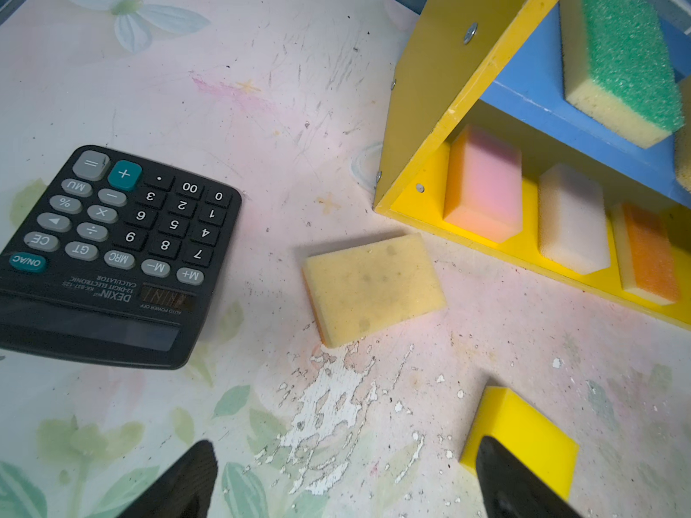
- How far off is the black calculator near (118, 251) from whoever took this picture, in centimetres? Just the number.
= 19.2
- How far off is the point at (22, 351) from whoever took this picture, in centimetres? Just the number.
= 14.5
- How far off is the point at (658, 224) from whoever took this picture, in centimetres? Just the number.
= 38.6
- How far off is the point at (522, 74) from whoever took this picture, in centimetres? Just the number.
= 18.1
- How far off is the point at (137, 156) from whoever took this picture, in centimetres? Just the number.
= 23.0
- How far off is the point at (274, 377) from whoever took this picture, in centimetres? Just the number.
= 21.6
